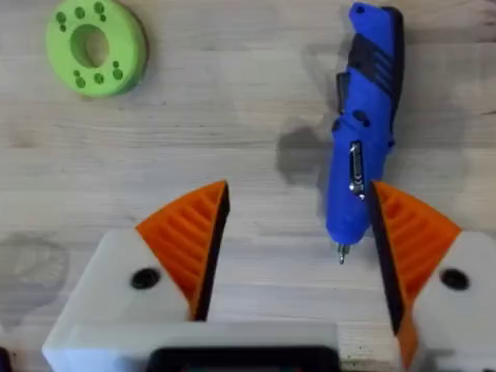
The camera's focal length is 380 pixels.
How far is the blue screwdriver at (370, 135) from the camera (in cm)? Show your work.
Physical size ≈ 5.1 cm
Opposite edges: (332, 131), (392, 138)
Size in the image = √((392 − 332)² + (138 − 131)²) = 60 px
Depth = focal length × physical size ÷ size in the image = 380 × 5.1 ÷ 60 = 32.3 cm
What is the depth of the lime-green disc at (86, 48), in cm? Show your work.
Physical size ≈ 9.0 cm
Opposite edges: (47, 48), (146, 48)
Size in the image = 146 − 47 = 99 px
Depth = focal length × physical size ÷ size in the image = 380 × 9.0 ÷ 99 = 34.5 cm
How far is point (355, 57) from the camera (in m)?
0.308
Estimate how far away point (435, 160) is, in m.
0.352
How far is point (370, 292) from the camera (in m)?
0.389
